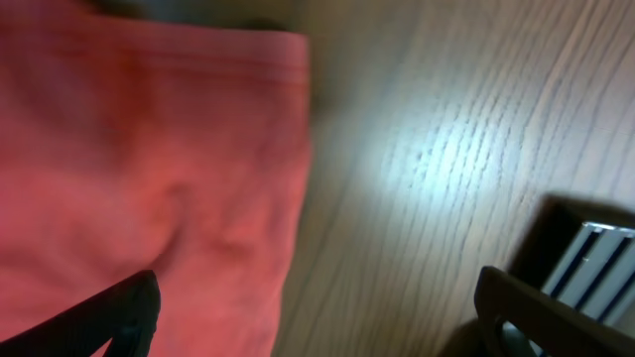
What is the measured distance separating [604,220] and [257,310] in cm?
20.1

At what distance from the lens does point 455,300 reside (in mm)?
205

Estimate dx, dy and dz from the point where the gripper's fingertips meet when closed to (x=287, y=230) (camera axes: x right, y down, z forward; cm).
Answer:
(-1.5, -0.6, 8.1)

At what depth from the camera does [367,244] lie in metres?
0.183

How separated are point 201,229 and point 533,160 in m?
0.179

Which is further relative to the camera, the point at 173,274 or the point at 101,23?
the point at 173,274

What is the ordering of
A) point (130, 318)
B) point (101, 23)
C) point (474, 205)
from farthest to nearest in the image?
point (474, 205) > point (101, 23) > point (130, 318)

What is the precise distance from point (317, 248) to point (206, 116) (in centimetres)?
9.2

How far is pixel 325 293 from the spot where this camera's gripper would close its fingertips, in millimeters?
107

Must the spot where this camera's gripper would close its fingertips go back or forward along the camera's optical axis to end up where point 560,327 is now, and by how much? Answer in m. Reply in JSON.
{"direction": "back", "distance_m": 0.031}

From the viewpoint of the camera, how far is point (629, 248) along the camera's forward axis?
0.172 m

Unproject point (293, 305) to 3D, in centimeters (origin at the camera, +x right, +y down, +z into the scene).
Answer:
(-1.3, 7.9, 19.8)

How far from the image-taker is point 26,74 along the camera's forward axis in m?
0.136

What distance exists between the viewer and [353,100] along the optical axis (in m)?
0.150

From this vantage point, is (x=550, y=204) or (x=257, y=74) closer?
(x=257, y=74)

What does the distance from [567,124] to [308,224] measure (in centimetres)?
14.2

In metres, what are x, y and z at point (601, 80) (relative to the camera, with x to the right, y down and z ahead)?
(0.138, -0.046, 0.154)

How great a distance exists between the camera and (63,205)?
16.1cm

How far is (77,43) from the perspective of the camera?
0.133 meters

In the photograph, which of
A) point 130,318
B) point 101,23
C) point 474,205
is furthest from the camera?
point 474,205

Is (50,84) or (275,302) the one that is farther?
(275,302)

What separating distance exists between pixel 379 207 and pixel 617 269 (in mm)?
137

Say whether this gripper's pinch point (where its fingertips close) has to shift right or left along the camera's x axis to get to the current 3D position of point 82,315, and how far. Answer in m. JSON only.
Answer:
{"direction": "left", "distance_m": 0.048}

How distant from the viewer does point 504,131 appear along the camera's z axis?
161 millimetres

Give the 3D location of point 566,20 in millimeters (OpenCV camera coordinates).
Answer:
(112, -70, 141)

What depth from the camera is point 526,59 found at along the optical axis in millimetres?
147

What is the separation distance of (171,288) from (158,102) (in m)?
0.107
